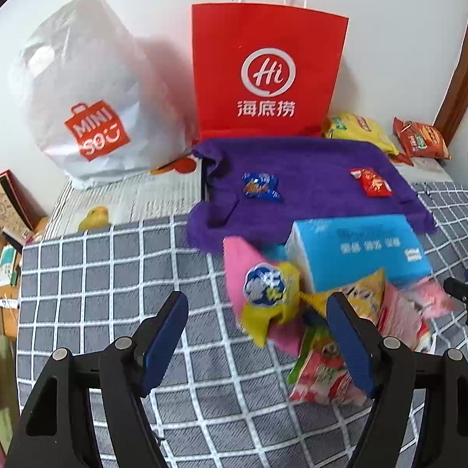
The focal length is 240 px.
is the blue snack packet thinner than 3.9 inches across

Yes.

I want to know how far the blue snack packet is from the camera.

Approximately 13.2 inches.

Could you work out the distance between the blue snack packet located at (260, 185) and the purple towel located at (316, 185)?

Approximately 3.7 inches.

